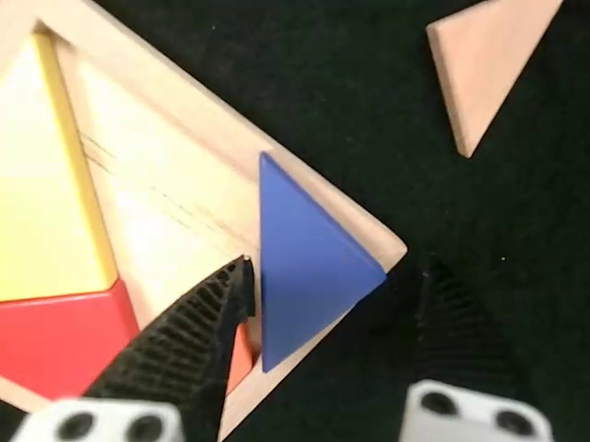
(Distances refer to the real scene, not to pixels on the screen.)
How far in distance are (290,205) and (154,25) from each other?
0.188 ft

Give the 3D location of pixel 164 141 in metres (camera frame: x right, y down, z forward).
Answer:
(-0.034, -0.020, 0.115)

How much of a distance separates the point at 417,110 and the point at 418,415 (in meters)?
0.077

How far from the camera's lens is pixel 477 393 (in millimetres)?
79

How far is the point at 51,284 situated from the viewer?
0.123 metres

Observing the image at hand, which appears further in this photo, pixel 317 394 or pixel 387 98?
pixel 317 394

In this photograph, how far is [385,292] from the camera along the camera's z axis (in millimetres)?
135

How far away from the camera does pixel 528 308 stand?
13.8cm

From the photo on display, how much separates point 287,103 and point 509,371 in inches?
3.21

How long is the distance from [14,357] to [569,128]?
181 mm

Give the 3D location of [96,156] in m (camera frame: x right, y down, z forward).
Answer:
(-0.053, -0.016, 0.116)

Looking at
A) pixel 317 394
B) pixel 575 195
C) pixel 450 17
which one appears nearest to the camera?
pixel 450 17

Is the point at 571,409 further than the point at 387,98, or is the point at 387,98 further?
the point at 571,409

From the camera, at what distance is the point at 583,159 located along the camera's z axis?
12.1 centimetres

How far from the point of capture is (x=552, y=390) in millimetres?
150

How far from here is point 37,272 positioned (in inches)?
4.80

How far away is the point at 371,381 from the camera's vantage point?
0.147m

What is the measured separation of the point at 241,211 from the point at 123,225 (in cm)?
3.5

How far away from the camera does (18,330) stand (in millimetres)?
129

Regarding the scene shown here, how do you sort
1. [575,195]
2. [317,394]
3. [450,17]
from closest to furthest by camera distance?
[450,17] → [575,195] → [317,394]

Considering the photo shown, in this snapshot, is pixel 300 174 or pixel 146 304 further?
pixel 146 304

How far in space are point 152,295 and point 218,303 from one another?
0.125 feet

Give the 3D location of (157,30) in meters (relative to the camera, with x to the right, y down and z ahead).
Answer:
(-0.034, -0.047, 0.107)
